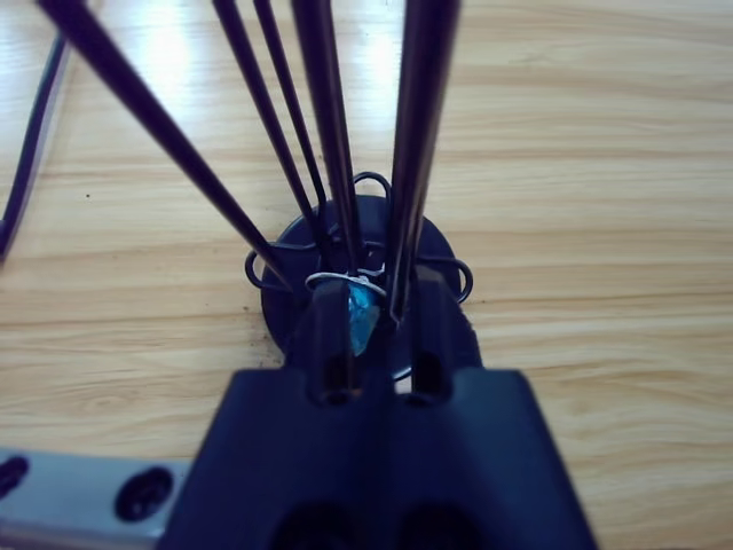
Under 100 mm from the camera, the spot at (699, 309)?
No

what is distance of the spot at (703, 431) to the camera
191 mm

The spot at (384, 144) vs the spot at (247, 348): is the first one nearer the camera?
No

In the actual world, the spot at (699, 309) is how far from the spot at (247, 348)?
273 mm

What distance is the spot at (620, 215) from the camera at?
221 mm

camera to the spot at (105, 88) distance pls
217 mm

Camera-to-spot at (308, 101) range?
222 mm

